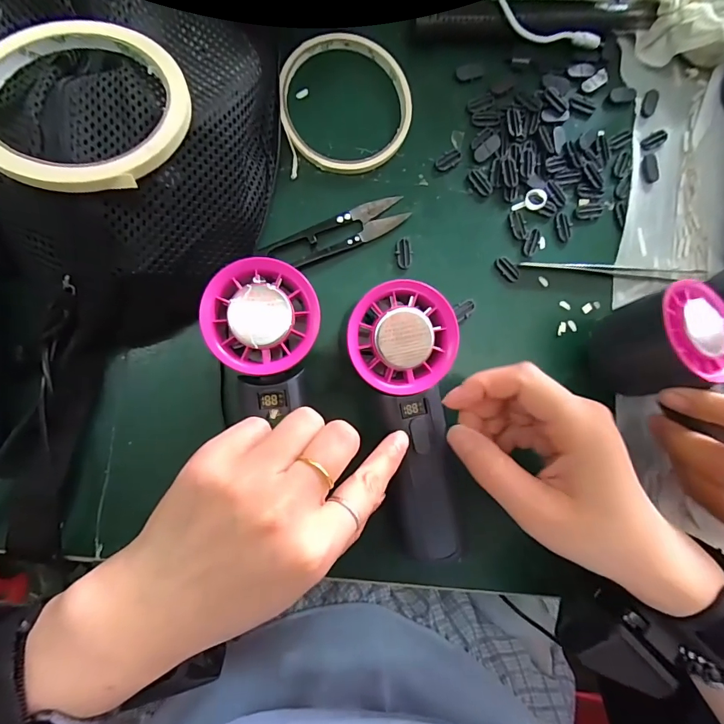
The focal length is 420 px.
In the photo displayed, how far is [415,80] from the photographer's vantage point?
0.897ft

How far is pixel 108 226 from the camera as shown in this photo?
0.642ft

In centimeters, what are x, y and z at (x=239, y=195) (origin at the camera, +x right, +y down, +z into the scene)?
(-6.7, -9.2, 23.0)

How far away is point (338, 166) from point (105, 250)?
0.145 m

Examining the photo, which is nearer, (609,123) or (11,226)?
(11,226)

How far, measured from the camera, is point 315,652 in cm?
28.0

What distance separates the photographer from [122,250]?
0.668 feet

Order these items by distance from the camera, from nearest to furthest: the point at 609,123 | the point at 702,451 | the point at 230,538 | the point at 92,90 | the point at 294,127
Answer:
the point at 230,538, the point at 92,90, the point at 702,451, the point at 294,127, the point at 609,123

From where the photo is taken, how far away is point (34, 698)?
0.152 metres

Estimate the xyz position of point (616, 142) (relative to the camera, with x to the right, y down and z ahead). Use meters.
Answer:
(0.176, -0.152, 0.289)

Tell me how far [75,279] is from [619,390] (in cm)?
32.1

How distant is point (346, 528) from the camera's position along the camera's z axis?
0.173 metres

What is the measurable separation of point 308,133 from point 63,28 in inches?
5.01

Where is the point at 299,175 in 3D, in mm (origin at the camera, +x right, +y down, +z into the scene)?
(-40, -118, 265)

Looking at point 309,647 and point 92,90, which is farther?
point 309,647

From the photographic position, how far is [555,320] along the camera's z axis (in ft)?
0.918

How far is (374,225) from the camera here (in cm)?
26.6

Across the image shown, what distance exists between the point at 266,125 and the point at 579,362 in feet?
0.818

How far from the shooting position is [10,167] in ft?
0.572

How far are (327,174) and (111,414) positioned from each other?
198 millimetres

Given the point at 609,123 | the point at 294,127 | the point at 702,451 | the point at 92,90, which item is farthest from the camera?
the point at 609,123

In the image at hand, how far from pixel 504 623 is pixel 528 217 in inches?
13.37
